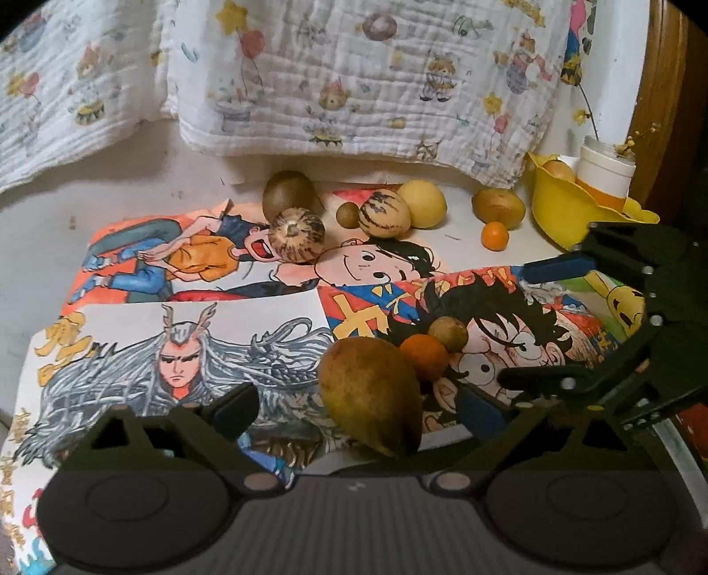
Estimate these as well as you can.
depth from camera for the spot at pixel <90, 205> roughly 10.7 in
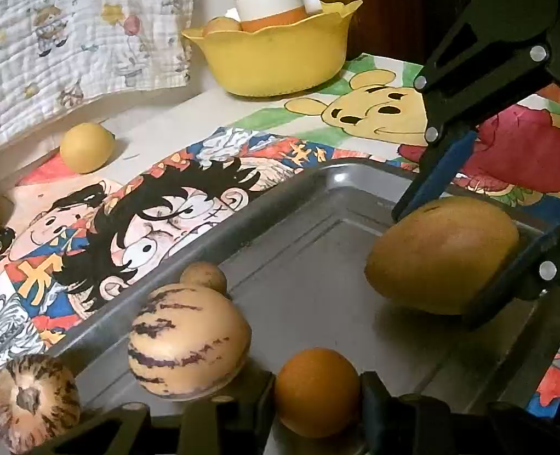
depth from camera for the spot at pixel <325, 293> roughly 8.5 in
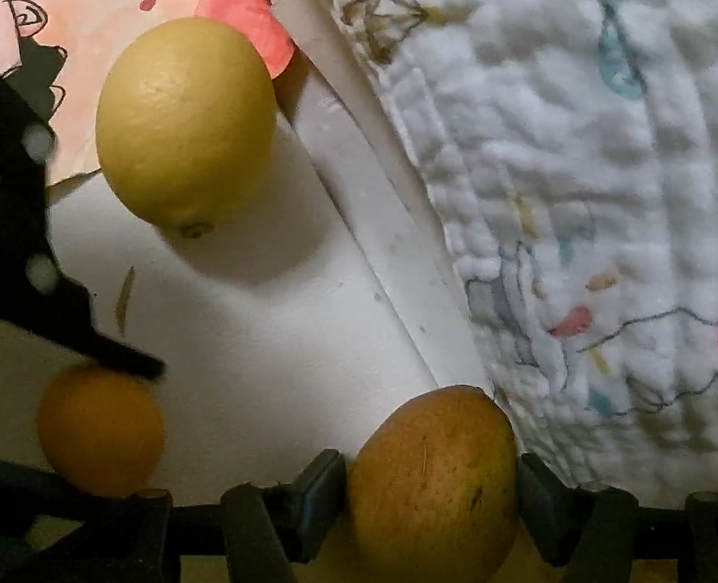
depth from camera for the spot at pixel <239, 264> roughly 6.5 in
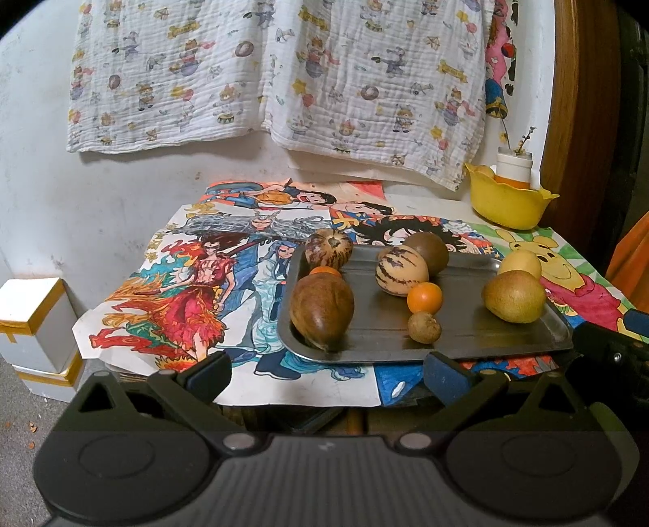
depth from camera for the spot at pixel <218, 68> roughly 17.8 in
